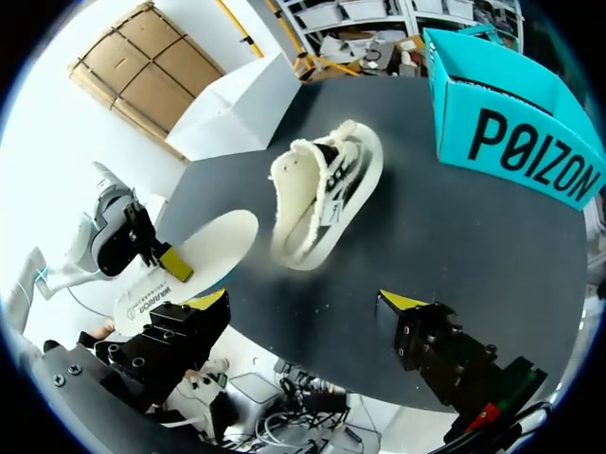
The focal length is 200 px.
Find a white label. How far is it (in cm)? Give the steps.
Position in the image: (333, 208)
Edge pixels: (329, 225), (334, 201)
Size in the image = √((334 - 329)² + (225 - 201)²) = 25 px
True size ≈ 3.2 cm
Distance from the camera = focal length × true size / size in the image = 200 × 3.2 / 25 = 25.6 cm
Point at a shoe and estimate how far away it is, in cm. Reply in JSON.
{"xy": [325, 179], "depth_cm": 21.5}
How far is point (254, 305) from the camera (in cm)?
31.0
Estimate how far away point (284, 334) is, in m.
0.270
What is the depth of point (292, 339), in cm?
26.2
